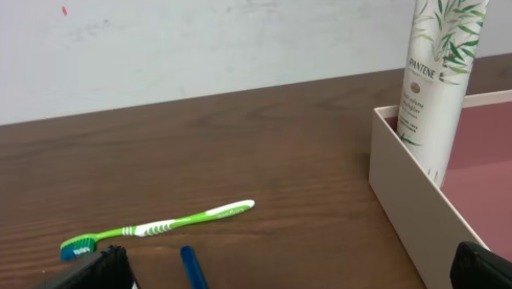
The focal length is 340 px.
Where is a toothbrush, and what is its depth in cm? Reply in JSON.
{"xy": [78, 245], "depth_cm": 31.4}
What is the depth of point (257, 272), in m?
0.287
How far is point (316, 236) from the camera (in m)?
0.316
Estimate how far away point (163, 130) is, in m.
0.513
